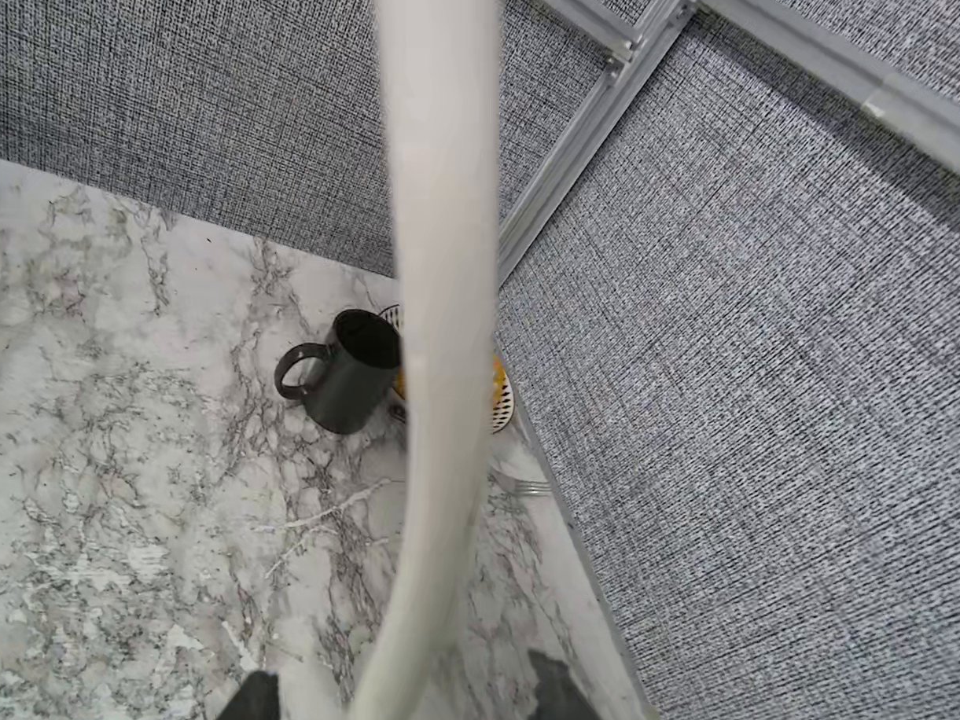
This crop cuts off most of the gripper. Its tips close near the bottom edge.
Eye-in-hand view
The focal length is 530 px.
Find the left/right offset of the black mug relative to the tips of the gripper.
7.1cm left
